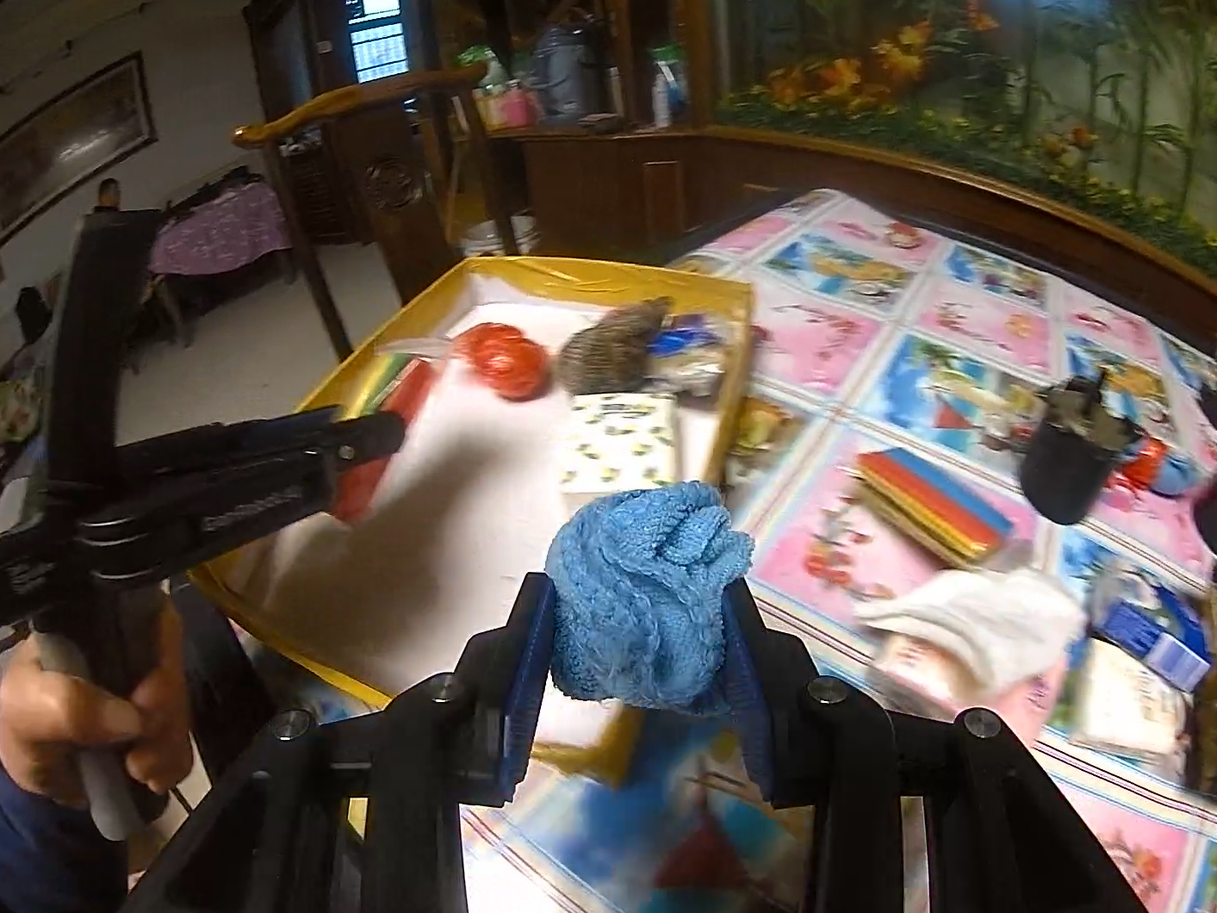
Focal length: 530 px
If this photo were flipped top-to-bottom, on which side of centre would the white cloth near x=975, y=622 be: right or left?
right
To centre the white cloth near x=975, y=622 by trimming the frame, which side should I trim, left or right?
left
